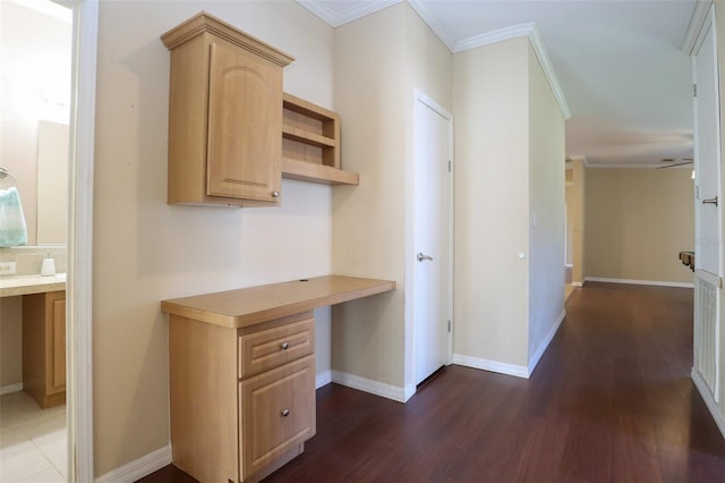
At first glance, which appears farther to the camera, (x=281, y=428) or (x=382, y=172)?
(x=382, y=172)

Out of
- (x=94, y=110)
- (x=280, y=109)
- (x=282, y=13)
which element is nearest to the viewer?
(x=94, y=110)

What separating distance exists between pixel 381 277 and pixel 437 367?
101cm

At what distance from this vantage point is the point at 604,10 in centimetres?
278

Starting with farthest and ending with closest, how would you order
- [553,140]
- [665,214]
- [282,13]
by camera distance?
[665,214]
[553,140]
[282,13]

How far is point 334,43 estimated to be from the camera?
296cm

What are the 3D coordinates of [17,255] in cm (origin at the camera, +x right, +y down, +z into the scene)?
(-233, 10, 262)

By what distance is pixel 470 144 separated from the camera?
330 centimetres

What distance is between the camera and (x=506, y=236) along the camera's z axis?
314cm

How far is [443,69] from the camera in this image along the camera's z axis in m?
3.18

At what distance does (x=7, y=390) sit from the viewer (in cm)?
263

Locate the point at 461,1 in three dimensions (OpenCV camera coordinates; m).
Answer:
(0.68, -1.65, 2.67)

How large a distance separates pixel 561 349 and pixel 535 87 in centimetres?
244

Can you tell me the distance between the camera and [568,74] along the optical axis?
3934 mm

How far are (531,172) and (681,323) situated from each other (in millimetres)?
3458

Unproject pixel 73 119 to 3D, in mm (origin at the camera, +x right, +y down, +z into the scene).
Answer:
(-1186, -499, 1590)

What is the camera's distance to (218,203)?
1885mm

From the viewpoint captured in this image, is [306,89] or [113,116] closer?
[113,116]

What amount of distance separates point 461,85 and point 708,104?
1.68m

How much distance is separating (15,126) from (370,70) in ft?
8.10

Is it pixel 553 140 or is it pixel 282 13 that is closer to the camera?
pixel 282 13

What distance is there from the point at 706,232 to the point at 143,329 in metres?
3.48

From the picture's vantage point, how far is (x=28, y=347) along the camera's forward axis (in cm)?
262
